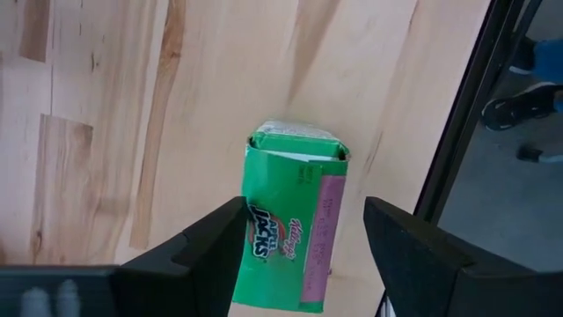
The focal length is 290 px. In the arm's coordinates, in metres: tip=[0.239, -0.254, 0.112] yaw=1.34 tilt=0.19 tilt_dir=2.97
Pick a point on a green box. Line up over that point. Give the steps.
Green box: at (290, 230)
Where the gripper would land: (309, 210)
Error right in the picture ~ -0.008 m
Error up in the picture ~ -0.006 m
Picture right, in the arm's axes = (cos(yaw), sin(yaw)) = (cos(1.34), sin(1.34)) = (0.229, 0.973)
Picture up, in the arm's axes = (-sin(yaw), cos(yaw)) = (-0.973, 0.229)
Move = error right * picture right + error up * picture up = -0.008 * (0.229, 0.973) + (-0.006) * (-0.973, 0.229) = (0.004, -0.009) m
Target = tip + move = (0.239, -0.254) + (0.004, -0.009) = (0.243, -0.263) m
Length of the move = sqrt(0.004**2 + (-0.009)**2) = 0.010 m
Lined up to begin with (within 0.02 m)? 0.010 < 0.02, so yes
